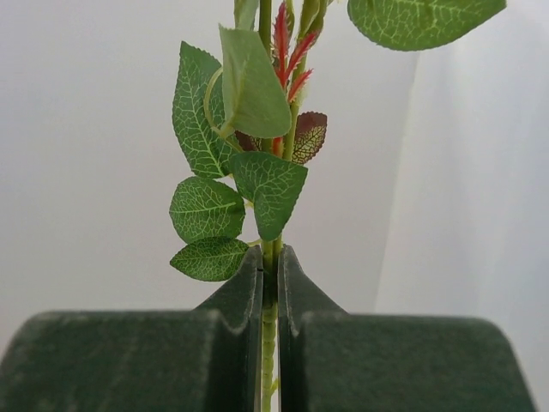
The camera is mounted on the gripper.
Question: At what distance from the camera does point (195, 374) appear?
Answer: 0.032m

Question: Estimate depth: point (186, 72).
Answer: 0.125m

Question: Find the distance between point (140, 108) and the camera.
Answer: 0.534m

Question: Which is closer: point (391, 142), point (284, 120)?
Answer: point (284, 120)

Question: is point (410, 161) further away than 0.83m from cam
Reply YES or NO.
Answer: NO

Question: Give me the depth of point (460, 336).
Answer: 0.033m

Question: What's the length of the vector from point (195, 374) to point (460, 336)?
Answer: 0.026m

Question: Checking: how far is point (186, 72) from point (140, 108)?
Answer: 0.461m

